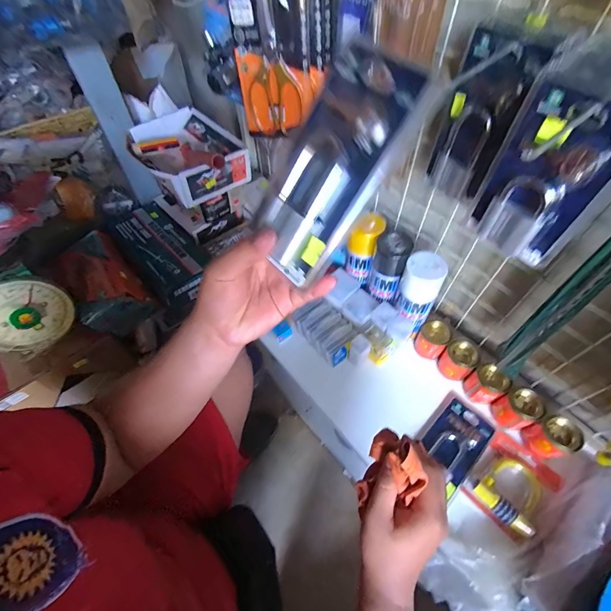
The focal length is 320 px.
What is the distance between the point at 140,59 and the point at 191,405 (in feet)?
3.082

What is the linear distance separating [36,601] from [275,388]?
793mm

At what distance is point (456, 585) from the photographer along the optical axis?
0.438 m

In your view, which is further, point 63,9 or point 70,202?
point 70,202

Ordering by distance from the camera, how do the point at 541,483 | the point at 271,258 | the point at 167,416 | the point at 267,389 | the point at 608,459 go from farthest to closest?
1. the point at 267,389
2. the point at 541,483
3. the point at 608,459
4. the point at 167,416
5. the point at 271,258

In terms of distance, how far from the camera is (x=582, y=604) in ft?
1.244

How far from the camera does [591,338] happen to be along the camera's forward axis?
1.436 feet

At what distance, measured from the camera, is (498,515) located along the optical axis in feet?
1.530

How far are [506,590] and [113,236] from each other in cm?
94.3

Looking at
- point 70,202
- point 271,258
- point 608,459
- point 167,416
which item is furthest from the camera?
point 70,202

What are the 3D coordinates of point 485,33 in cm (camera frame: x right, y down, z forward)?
(17.7, -26.6, 31.0)

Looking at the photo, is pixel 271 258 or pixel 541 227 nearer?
pixel 271 258

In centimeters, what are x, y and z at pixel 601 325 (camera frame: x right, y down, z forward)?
(40.1, 2.7, 42.8)

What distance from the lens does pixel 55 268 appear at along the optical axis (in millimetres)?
678

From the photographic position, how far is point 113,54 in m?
0.763

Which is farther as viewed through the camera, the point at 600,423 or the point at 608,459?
the point at 600,423

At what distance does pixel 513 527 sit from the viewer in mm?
460

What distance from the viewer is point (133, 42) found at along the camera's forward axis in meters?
0.542

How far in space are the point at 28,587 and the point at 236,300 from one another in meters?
0.221

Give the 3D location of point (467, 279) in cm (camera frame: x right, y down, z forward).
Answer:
(29.3, -4.6, 57.1)

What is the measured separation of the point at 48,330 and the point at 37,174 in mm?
272

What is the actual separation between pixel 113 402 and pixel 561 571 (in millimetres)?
611

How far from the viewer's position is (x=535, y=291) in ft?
1.511
